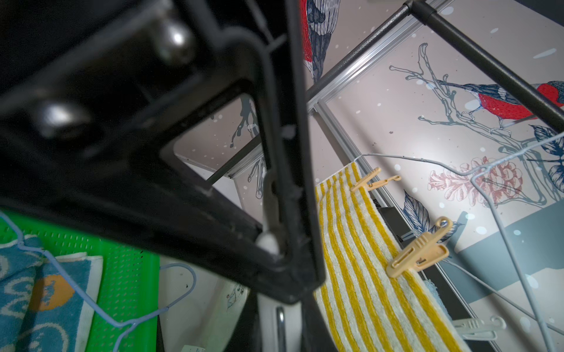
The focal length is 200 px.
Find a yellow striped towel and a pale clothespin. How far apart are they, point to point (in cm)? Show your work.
Yellow striped towel: at (380, 313), depth ≈ 18.9 cm
Pale clothespin: at (424, 252), depth ≈ 19.2 cm
Offset across the image ≈ 6.9 cm
Depth offset = 19.2 − 18.9 = 0.3 cm
Total distance = √(offset across the image² + depth offset²) = √(6.9² + 0.3²) = 6.9 cm
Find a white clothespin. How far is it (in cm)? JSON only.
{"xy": [473, 329], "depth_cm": 24.5}
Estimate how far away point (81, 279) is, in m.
0.261
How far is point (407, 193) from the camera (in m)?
0.523
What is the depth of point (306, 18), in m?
0.490
